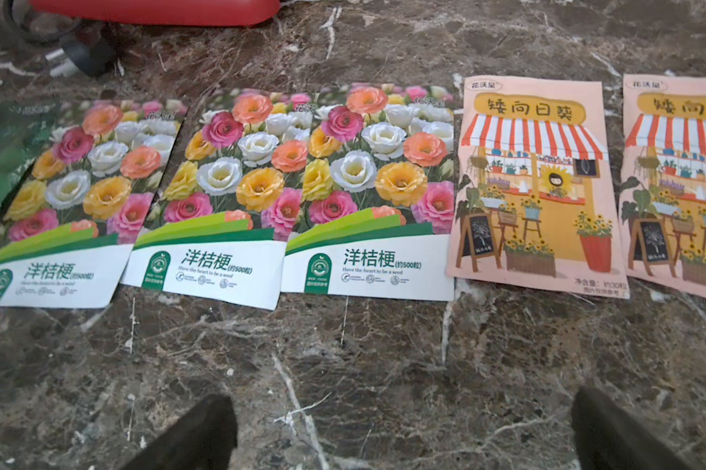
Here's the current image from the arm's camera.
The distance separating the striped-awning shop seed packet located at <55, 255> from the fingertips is 11.9 inches.
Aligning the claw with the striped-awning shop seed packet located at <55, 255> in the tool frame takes 10.0 inches to the left and 2.2 inches down.
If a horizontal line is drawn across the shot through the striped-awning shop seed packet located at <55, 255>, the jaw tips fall below it.
